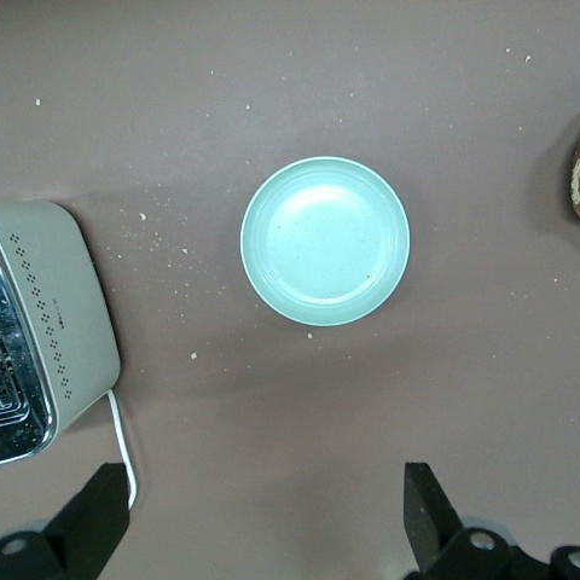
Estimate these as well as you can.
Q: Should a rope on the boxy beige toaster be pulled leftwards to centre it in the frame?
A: No.
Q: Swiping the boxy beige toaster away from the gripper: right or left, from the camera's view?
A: Left.
